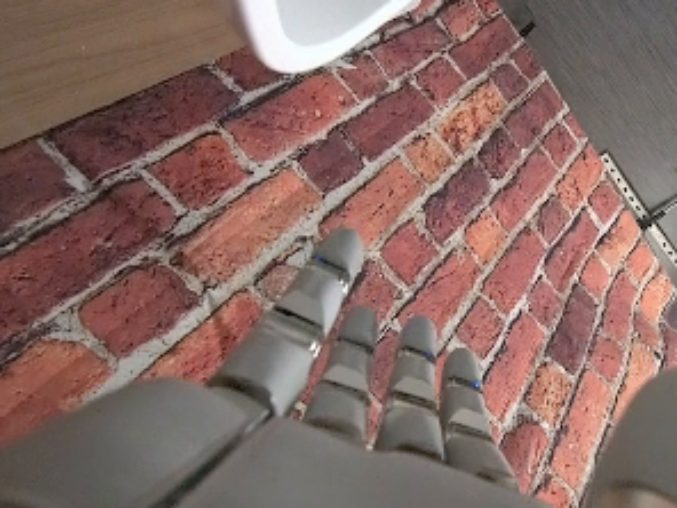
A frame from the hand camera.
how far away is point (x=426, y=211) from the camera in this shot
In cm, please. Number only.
72.5

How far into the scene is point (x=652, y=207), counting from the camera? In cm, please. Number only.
188.8

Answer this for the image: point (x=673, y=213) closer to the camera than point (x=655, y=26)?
no

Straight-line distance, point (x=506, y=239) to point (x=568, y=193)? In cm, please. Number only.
21.0

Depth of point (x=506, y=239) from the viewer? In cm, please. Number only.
77.7

